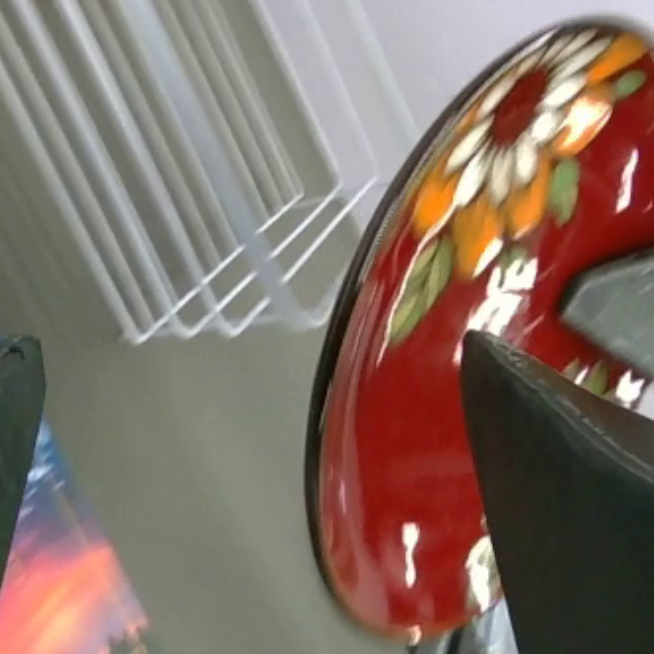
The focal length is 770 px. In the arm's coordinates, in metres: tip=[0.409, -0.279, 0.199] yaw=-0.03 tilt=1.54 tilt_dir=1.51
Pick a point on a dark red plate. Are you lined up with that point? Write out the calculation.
Dark red plate: at (558, 168)
Where the gripper would land if lowered straight down: (247, 352)
Error right in the picture ≈ 0.049 m
Error up in the picture ≈ 0.055 m
Picture right, in the arm's axes = (cos(yaw), sin(yaw)) = (cos(-0.03), sin(-0.03)) = (1.000, -0.030)
Picture up, in the arm's axes = (-sin(yaw), cos(yaw)) = (0.030, 1.000)
Move = error right · picture right + error up · picture up = 0.049 · (1.000, -0.030) + 0.055 · (0.030, 1.000) = (0.051, 0.054) m
Goal = tip + move = (0.409, -0.279) + (0.051, 0.054) = (0.460, -0.225) m
Distance to move = √(0.051² + 0.054²) = 0.074 m
Lined up (within 0.02 m)? 0.074 ≥ 0.02, so no
